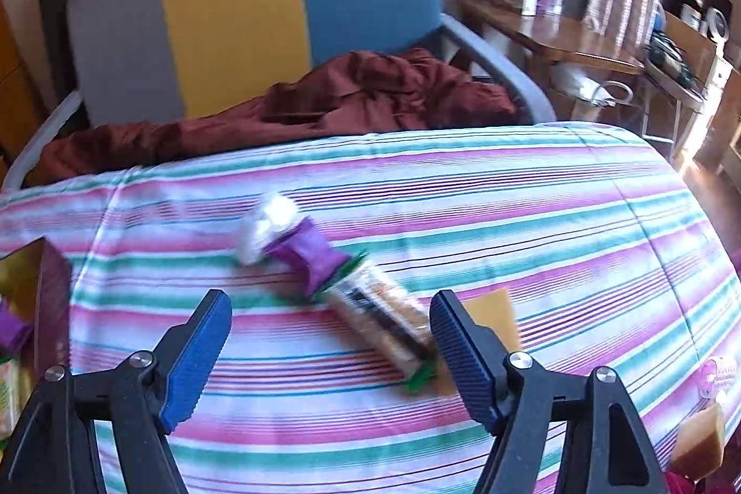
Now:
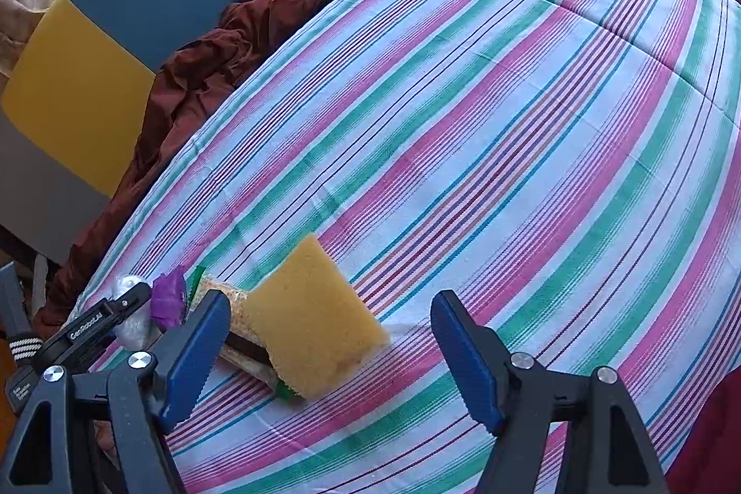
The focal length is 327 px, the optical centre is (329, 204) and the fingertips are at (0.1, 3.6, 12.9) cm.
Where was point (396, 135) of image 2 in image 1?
[542, 257]
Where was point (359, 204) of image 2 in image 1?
[505, 284]
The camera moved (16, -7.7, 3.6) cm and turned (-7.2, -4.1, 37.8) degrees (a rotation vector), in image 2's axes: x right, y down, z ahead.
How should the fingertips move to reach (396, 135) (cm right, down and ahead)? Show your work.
Match in image 1: (542, 257)
Lens distortion: too large to triangulate
Depth by eye ~ 21.5 cm
Right of the camera ~ 4.5 cm
Down from the camera ~ -4.7 cm
Offset = (right, down, depth) - fingertips = (4.5, -4.7, 21.5) - (0.1, 3.6, 12.9) = (4.4, -8.3, 8.6) cm
Between the fingers? no
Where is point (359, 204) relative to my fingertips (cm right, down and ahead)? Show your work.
Match in image 1: (505, 284)
Lens distortion: too large to triangulate
Depth by eye ~ 21.0 cm
Right of the camera = (x - centre x) * depth / focal length = (359 - 329) * 21.0 / 327 = 1.9 cm
Down from the camera = (y - centre y) * depth / focal length = (204 - 204) * 21.0 / 327 = 0.0 cm
Offset = (right, down, depth) - fingertips = (1.9, 0.0, 21.0) - (0.1, 3.6, 12.9) = (1.8, -3.6, 8.1) cm
Between the fingers? no
